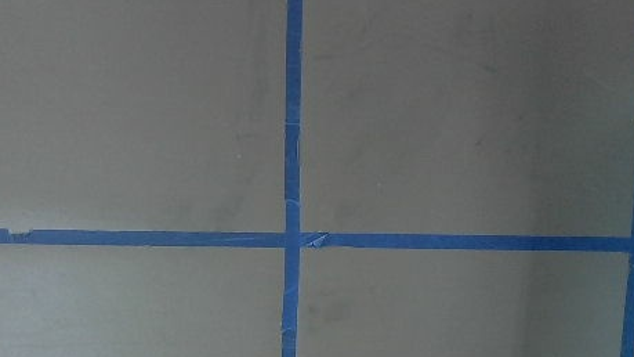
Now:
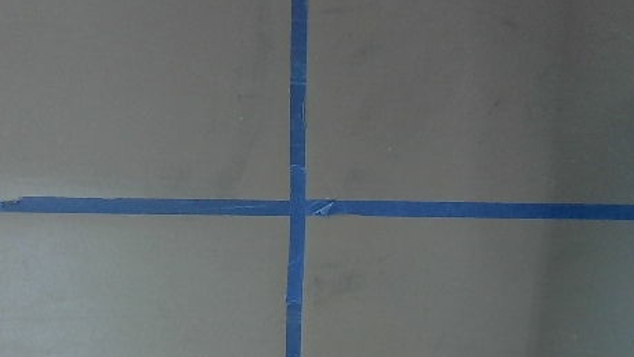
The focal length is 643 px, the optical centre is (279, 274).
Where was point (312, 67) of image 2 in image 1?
[306, 109]
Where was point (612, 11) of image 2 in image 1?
[585, 57]
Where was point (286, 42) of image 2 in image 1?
[281, 86]
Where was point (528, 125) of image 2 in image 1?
[508, 162]
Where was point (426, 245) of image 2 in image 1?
[414, 275]
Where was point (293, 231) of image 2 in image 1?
[288, 262]
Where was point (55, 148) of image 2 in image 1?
[64, 184]
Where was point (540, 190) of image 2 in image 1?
[521, 223]
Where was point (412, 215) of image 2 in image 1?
[400, 246]
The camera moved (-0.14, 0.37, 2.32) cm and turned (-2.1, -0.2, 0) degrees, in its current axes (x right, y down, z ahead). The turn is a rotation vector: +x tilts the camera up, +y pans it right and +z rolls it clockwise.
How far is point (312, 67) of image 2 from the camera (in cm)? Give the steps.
In image 1: (306, 109)
Lens distortion: small
With the camera's turn undone = (306, 109) rotated by (2.1, 0.2, 0) degrees = (309, 84)
Disparity in y = 84 − 67 = 17 px
Pixels from centre = 84 − 274 = -190 px
Depth = (focal length × move down − pixels from centre × move ahead) ÷ disparity = (643 × 0.37 − (-190) × 2.32) ÷ 17 = (237.91 − (-440.8)) ÷ 17 = 678.71 ÷ 17 = 39.9 cm
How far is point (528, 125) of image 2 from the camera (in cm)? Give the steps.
In image 1: (508, 162)
Lens distortion: small
With the camera's turn undone = (508, 162) rotated by (2.1, 0.2, 0) degrees = (512, 137)
Disparity in x = 512 − 528 = -16 px
Pixels from centre = 512 − 279 = 233 px
Depth = (focal length × move right − pixels from centre × move ahead) ÷ disparity = (643 × (-0.14) − 233 × 2.32) ÷ (-16) = (-90.02 − 540.56) ÷ (-16) = -630.58 ÷ (-16) = 39.4 cm
